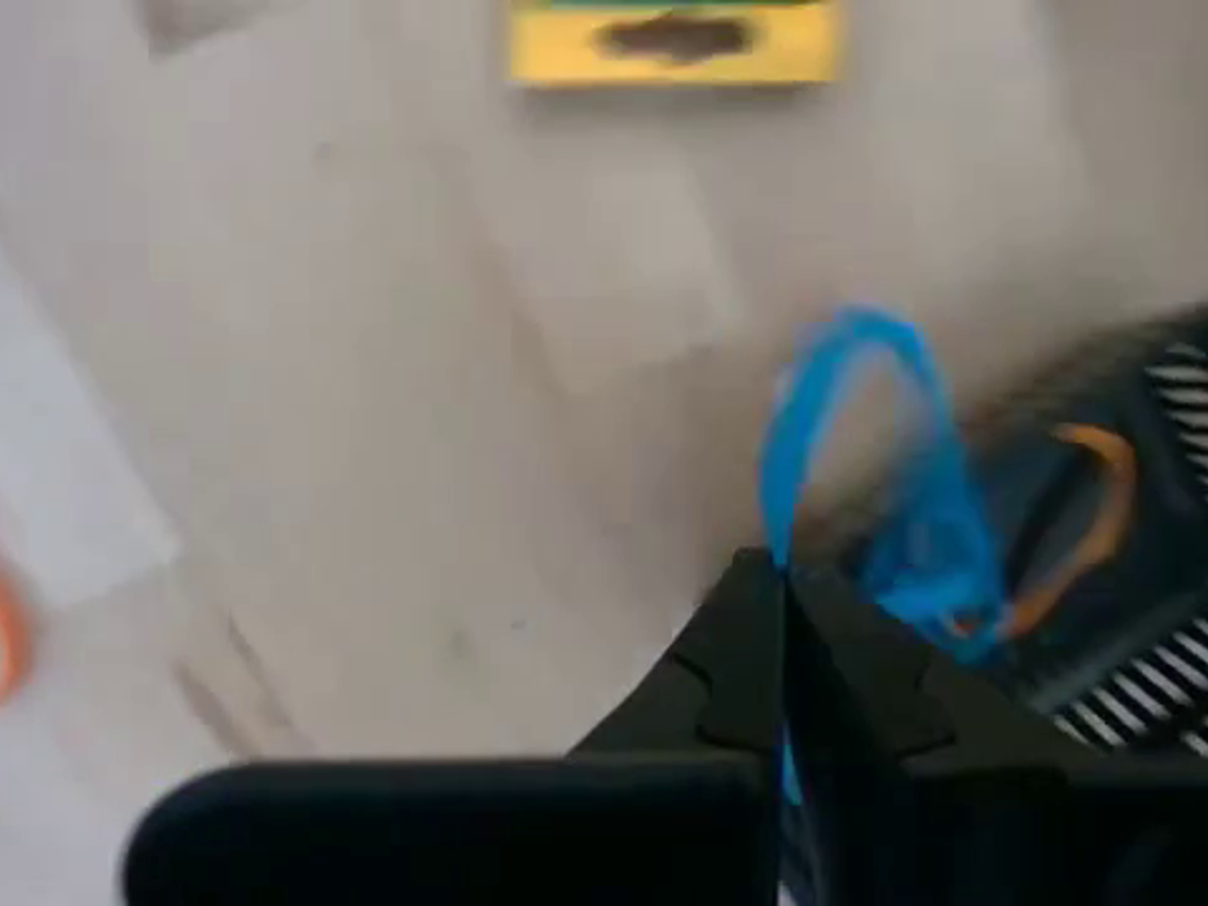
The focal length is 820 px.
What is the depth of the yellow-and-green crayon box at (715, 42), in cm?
17.2
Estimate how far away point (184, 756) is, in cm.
19.6
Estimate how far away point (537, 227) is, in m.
0.185
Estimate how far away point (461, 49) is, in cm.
17.6
